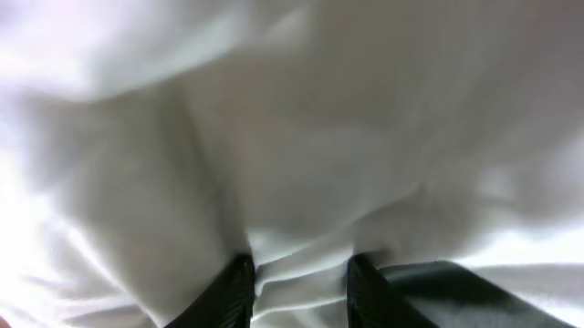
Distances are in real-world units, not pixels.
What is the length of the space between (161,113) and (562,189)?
0.105m

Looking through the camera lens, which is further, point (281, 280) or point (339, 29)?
point (281, 280)

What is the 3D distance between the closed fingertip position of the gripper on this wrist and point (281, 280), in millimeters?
8

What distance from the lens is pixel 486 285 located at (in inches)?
3.64

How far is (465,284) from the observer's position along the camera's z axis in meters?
0.093

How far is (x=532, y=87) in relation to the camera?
2.62 inches

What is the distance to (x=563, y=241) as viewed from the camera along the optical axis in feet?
0.270

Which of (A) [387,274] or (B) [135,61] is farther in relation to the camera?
(A) [387,274]

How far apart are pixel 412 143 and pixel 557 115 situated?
0.033 meters

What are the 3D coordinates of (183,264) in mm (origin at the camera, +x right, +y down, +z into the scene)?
(-37, 33, 98)

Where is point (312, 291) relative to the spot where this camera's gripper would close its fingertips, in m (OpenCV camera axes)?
(0.007, 0.009, 0.005)

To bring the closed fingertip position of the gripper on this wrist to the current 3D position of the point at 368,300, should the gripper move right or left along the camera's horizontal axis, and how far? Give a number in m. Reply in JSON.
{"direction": "right", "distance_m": 0.018}

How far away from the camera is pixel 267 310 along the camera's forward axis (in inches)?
4.13

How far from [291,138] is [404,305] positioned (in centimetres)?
4.6

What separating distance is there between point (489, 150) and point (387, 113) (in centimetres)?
2.8

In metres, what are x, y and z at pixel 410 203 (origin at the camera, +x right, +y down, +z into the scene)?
(0.033, 0.011, 0.084)

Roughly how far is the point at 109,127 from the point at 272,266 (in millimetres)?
63

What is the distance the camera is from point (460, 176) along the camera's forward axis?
78 mm

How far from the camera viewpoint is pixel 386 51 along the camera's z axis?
66mm

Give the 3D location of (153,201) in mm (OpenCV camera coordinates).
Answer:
(-42, 11, 88)

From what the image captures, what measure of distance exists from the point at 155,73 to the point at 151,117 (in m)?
0.012

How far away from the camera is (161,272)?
0.099 metres

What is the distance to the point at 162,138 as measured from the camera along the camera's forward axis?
0.261 feet

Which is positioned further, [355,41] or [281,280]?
[281,280]
